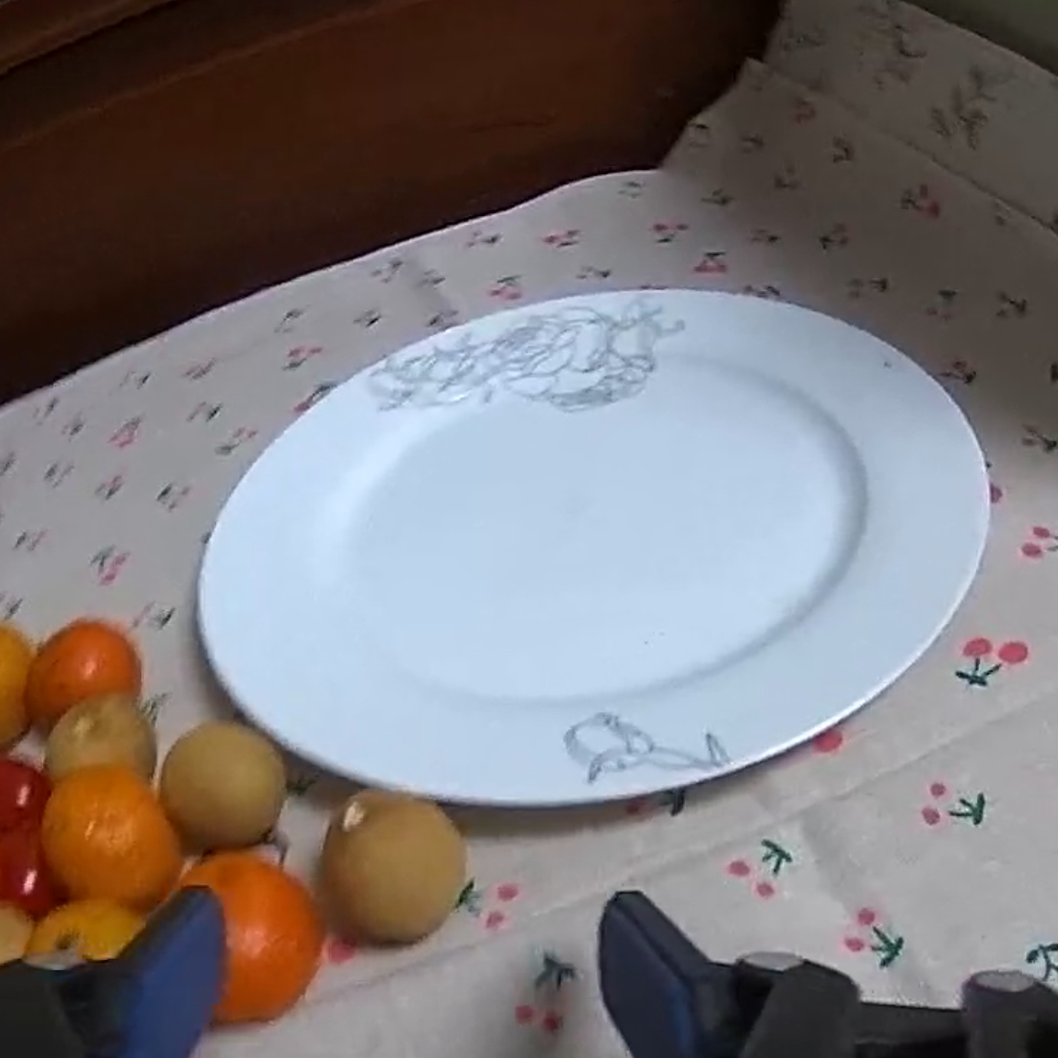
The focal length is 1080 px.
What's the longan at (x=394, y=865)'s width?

0.029 meters

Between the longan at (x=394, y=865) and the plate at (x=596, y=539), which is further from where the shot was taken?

the plate

